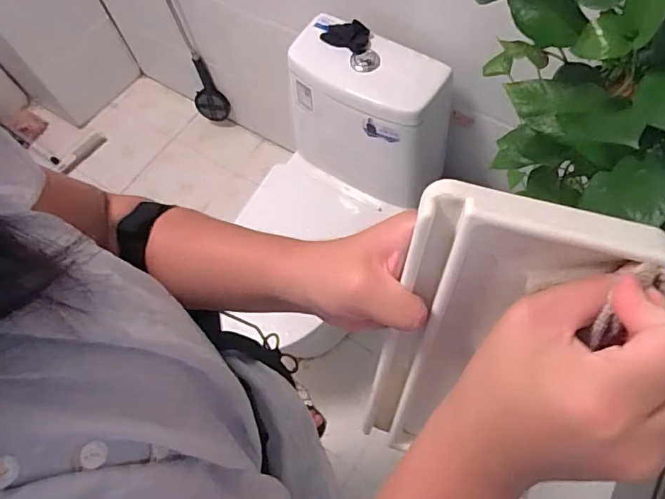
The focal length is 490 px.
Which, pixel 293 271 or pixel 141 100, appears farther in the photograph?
pixel 141 100

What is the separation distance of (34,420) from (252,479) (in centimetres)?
13.5

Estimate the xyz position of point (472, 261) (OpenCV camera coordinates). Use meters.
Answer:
(0.076, 0.007, 0.258)

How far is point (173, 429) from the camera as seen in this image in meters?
0.25

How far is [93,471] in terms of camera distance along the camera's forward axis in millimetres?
216

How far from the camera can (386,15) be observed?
1114mm

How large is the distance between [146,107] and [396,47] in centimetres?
129.6

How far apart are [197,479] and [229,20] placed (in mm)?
1486

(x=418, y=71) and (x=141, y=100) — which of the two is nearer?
(x=418, y=71)

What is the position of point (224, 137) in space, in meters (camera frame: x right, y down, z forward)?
(-0.430, -0.450, 1.982)

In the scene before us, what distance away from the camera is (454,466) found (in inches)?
9.53

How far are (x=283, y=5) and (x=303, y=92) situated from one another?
36.2 centimetres

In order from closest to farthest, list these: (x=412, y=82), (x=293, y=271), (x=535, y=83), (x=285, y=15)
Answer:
1. (x=293, y=271)
2. (x=535, y=83)
3. (x=412, y=82)
4. (x=285, y=15)

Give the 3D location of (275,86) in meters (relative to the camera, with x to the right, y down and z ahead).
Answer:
(-0.191, -0.556, 1.682)

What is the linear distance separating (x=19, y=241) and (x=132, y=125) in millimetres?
1921

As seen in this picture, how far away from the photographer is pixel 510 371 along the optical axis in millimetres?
215

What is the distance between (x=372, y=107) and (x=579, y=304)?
838 millimetres

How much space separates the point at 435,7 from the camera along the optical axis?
1.01 meters

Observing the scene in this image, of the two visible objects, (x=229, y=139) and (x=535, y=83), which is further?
(x=229, y=139)

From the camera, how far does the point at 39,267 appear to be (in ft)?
0.73

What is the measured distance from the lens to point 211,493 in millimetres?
264

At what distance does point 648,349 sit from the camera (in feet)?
0.58

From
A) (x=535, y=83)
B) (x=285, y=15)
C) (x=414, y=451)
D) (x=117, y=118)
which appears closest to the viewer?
(x=414, y=451)
